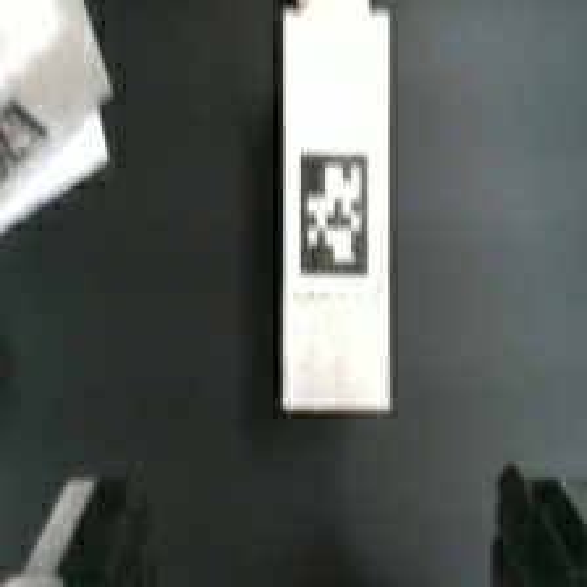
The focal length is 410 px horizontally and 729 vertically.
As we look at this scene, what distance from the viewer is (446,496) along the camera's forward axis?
0.471ft

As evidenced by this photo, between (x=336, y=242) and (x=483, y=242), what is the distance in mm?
63

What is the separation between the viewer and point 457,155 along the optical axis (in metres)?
0.149

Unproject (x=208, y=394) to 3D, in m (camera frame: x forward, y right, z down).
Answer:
(0.145, -0.031, 0.021)

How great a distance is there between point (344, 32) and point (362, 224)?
31 mm

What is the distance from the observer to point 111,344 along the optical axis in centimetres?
14.6

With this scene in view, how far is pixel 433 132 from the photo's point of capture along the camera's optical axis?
0.149 m

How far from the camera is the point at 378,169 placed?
0.118 meters

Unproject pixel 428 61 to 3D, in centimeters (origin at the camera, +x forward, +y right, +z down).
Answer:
(15.0, 4.7, -4.6)

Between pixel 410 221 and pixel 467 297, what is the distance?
0.025 metres

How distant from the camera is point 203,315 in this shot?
146 millimetres

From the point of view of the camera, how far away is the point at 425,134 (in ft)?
0.489

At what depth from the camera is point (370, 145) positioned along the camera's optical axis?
0.118m

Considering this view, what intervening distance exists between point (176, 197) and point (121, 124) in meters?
0.025

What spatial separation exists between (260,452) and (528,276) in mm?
100

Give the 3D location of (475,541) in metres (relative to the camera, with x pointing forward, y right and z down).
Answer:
(0.143, 0.061, 0.049)

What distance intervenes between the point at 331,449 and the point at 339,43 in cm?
7.6

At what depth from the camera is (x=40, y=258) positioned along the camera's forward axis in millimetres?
147
